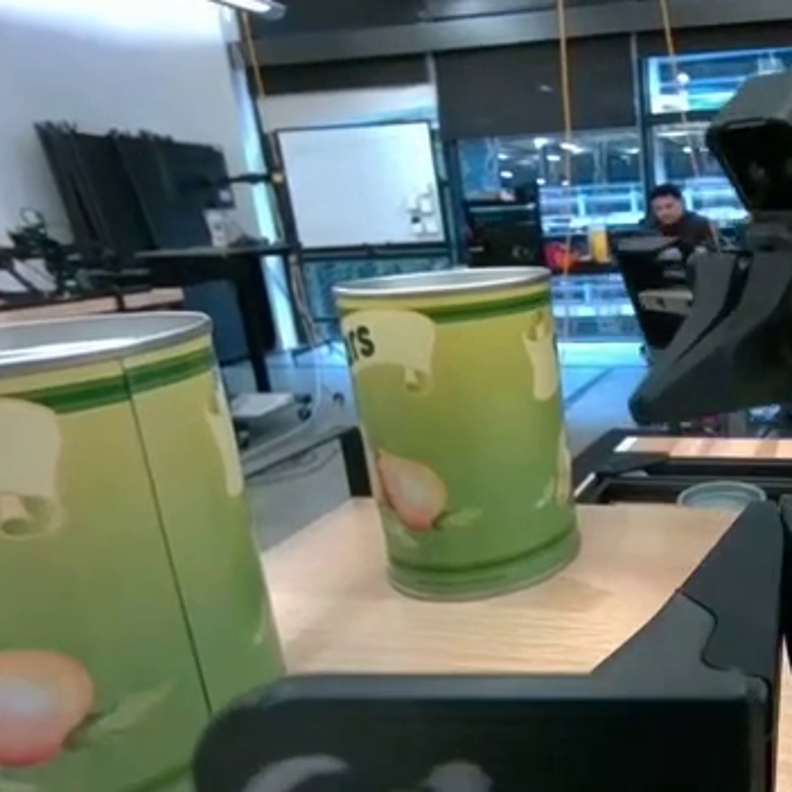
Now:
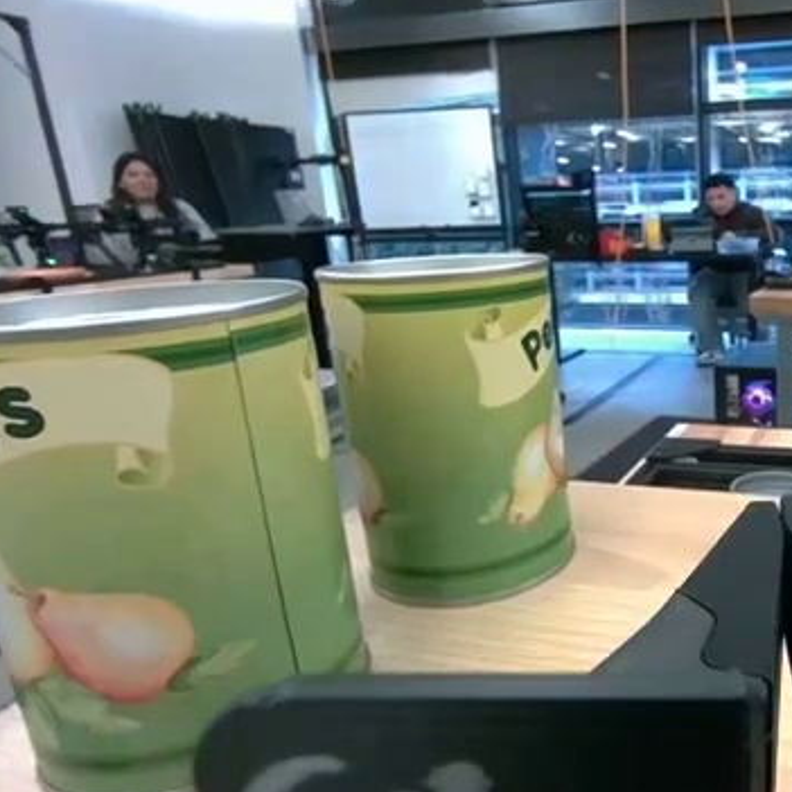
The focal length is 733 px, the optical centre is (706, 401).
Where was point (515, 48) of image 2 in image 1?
[453, 62]
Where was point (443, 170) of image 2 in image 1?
[382, 186]
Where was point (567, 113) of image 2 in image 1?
[508, 127]
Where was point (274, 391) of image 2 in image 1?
[176, 429]
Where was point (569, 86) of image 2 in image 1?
[510, 100]
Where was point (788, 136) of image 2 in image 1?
hidden
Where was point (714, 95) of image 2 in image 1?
[656, 107]
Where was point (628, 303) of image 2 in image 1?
[578, 316]
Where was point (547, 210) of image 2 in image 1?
[490, 225]
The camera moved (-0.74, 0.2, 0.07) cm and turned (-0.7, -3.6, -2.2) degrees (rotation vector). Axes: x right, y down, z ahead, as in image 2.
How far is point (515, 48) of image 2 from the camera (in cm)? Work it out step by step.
In image 1: (453, 62)
Lens distortion: small
Without the rotation = (453, 62) rotated by (0.7, 3.6, 2.2) degrees = (515, 49)
Parallax in y = 49 - 48 = 1 px, too small to triangulate
Depth ≈ 439.3 cm
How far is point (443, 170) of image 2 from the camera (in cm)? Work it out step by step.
In image 1: (382, 186)
Lens distortion: small
Without the rotation = (382, 186) rotated by (0.7, 3.6, 2.2) degrees = (443, 171)
Parallax in y = 171 - 170 = 1 px, too small to triangulate
Depth ≈ 448.2 cm
